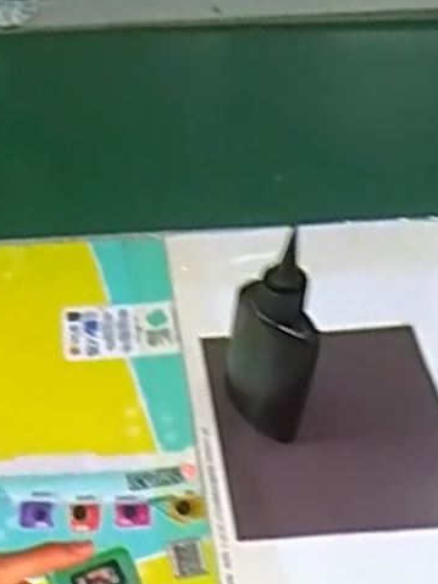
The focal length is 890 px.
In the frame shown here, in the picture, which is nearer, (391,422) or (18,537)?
(18,537)

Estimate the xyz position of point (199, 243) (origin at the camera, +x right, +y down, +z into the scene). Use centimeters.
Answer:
(-1.5, -3.5, 64.6)

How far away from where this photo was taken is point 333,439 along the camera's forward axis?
1.761 feet

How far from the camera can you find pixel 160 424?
53.1 cm

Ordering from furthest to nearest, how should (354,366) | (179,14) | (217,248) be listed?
(179,14), (217,248), (354,366)

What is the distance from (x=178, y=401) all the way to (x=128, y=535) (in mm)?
95

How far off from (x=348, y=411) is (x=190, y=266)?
0.505ft

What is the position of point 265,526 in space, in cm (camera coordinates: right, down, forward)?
(2.5, 12.8, 48.6)

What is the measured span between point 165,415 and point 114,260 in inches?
5.53

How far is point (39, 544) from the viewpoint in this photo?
46.8 centimetres

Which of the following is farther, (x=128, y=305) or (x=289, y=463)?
(x=128, y=305)

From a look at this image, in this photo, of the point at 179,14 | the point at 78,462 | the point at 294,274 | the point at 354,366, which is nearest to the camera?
the point at 294,274

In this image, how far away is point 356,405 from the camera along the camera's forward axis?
551 mm

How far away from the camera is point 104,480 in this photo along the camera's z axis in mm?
502

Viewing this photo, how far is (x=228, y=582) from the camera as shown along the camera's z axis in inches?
18.19

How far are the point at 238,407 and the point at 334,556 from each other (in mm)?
110

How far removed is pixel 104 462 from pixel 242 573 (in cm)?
10.4

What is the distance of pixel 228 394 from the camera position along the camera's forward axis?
55.1 cm

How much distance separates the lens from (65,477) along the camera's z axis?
19.73 inches

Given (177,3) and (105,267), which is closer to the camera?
(105,267)

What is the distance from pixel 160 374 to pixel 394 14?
562 millimetres

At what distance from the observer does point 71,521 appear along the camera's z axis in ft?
1.58

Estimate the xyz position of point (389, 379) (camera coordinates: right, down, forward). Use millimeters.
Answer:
(104, 55, 564)
